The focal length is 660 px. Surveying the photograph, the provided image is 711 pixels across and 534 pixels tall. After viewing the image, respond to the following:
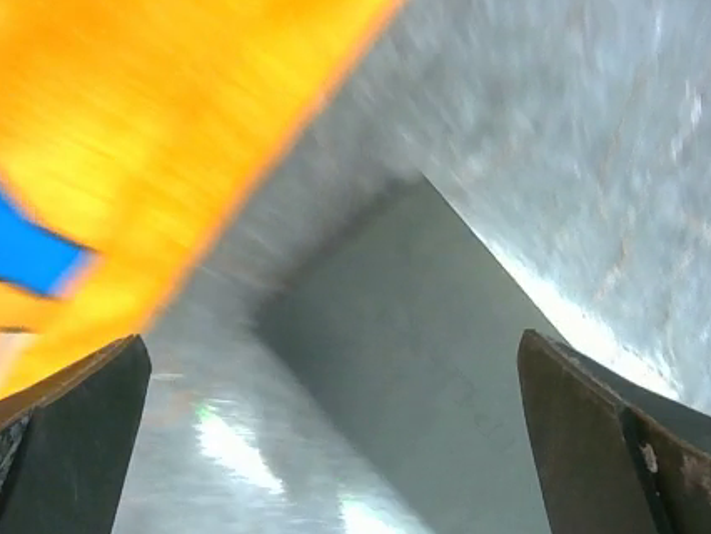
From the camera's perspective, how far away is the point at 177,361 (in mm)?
298

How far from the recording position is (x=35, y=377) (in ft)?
0.852

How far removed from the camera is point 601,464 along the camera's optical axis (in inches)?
4.09

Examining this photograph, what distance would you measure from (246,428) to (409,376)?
0.081 meters

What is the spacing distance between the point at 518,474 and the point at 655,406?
0.647 feet

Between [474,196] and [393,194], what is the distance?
0.039m

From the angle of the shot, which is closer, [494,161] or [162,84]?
[162,84]

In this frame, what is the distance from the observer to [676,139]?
321mm

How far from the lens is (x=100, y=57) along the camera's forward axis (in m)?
0.247

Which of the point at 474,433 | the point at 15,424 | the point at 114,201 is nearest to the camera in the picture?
the point at 15,424

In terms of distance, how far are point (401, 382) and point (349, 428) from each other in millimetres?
32

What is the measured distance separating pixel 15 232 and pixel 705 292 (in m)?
0.310

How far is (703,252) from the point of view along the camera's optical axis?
32.1cm

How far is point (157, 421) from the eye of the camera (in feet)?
0.976

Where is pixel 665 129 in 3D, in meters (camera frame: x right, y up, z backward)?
(0.150, 0.067, -0.320)

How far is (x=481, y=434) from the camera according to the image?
0.287 metres

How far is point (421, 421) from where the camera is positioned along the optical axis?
0.933 ft

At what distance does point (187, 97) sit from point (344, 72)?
2.99 inches

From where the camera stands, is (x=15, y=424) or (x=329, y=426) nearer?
(x=15, y=424)

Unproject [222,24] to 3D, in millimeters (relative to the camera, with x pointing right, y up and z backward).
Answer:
(-57, 103, -276)

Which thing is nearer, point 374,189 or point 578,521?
point 578,521

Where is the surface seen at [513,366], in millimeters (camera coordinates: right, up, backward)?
(68, -43, -286)

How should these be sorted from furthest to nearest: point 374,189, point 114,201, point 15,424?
point 374,189
point 114,201
point 15,424
